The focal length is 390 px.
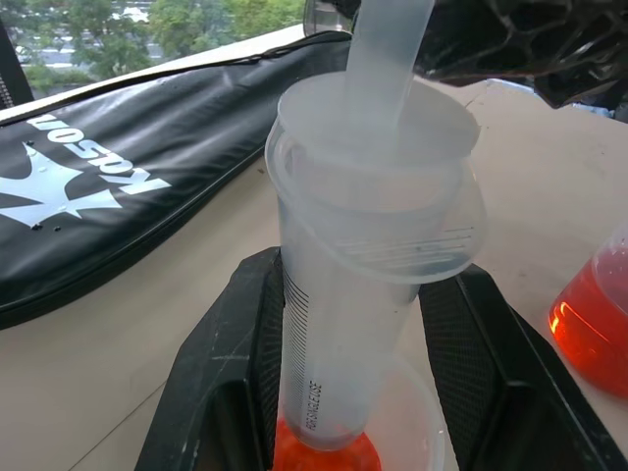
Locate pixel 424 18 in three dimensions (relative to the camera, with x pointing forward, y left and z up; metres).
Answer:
(0.061, -0.017, 0.035)

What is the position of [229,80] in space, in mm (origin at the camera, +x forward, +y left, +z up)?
(429, 95, 175)

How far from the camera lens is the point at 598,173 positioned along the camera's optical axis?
42.6 centimetres

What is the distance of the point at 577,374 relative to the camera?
0.797 feet

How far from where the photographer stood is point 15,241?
250 mm

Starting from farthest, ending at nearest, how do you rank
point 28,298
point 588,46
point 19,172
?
point 19,172 → point 28,298 → point 588,46

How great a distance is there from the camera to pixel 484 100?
53.5cm

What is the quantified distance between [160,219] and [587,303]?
0.290 meters

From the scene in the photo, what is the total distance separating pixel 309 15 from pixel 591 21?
2.074ft

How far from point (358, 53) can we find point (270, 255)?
4.9 centimetres

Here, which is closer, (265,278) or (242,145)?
(265,278)

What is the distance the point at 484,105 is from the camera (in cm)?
52.5

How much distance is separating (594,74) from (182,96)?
38.9cm

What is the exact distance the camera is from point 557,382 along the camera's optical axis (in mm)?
61

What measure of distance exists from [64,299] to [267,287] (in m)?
0.226

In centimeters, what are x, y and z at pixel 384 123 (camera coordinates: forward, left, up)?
(7.1, -1.3, 2.1)

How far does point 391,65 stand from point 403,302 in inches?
1.99

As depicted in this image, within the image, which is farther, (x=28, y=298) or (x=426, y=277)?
(x=28, y=298)

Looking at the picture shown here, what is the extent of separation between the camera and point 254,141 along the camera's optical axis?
1.218ft

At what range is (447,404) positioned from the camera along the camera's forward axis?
3.10 inches

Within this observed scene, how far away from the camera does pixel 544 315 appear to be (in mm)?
280

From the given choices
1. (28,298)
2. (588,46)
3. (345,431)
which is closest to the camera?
(588,46)

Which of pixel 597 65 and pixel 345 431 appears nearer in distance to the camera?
pixel 597 65
